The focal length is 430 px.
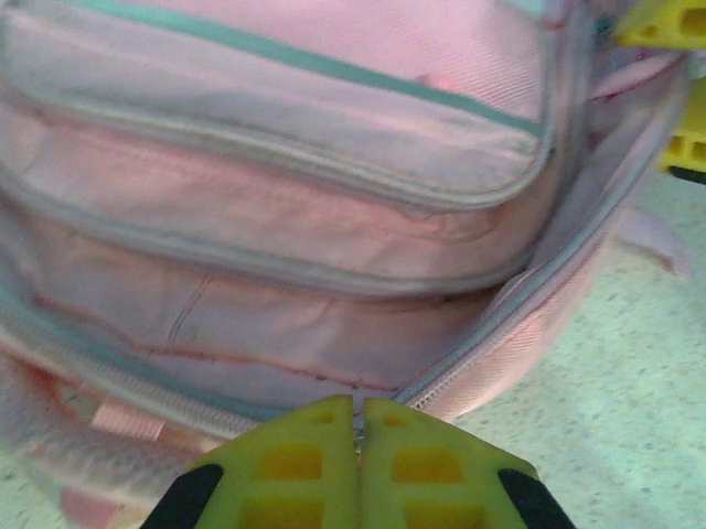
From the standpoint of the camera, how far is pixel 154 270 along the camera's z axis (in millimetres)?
167

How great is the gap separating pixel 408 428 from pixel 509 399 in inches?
6.82

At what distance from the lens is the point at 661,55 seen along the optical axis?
17.5 centimetres

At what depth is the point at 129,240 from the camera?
16.2 centimetres

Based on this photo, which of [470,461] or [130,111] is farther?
[130,111]

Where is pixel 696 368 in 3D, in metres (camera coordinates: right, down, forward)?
(0.214, 0.065, 0.264)

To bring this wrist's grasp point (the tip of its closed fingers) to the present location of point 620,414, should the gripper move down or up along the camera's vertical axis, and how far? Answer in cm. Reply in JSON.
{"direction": "down", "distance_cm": 5.1}

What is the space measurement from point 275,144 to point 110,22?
8.7cm

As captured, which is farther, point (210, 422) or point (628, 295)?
point (628, 295)

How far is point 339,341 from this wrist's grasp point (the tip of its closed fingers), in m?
0.08

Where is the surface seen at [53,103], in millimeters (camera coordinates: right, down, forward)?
(-114, -62, 162)

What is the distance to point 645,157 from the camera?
0.16m

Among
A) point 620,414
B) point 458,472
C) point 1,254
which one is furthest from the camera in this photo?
point 620,414

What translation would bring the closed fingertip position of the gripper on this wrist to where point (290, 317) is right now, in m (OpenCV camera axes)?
(-0.027, -0.012, 0.081)

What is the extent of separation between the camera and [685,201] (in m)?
0.31

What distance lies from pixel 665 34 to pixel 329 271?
154 millimetres

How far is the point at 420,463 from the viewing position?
0.232 ft

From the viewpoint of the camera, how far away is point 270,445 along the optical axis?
0.230 ft

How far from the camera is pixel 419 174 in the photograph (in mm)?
177

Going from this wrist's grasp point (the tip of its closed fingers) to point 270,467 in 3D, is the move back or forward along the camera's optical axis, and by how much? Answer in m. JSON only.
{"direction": "back", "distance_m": 0.025}

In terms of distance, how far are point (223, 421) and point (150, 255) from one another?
0.242ft

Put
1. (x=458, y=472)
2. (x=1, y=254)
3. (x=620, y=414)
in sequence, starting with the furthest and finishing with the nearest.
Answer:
(x=620, y=414)
(x=1, y=254)
(x=458, y=472)

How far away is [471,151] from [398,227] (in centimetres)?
4.4

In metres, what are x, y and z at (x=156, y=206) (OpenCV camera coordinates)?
(-0.076, -0.022, 0.165)

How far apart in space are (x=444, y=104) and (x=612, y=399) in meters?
0.19

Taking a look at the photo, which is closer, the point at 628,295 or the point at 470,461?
the point at 470,461

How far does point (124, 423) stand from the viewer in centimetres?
13.5
